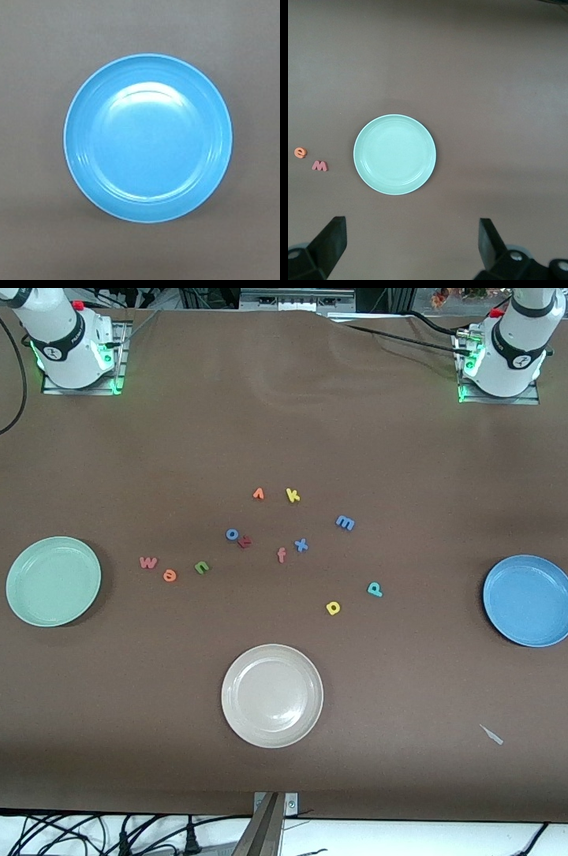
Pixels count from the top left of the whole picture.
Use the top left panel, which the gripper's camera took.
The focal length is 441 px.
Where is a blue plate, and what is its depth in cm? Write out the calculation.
Position in the image: (147, 136)
Opposite edges: (147, 53), (147, 222)
Apparent span = 222 - 53 = 169 px
Physical span ~ 19.7 cm
Distance from the camera = focal length * physical span / apparent span = 441 * 19.7 / 169 = 51.4 cm
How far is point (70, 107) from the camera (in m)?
0.50
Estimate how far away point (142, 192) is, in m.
0.54
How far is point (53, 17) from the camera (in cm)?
50.7
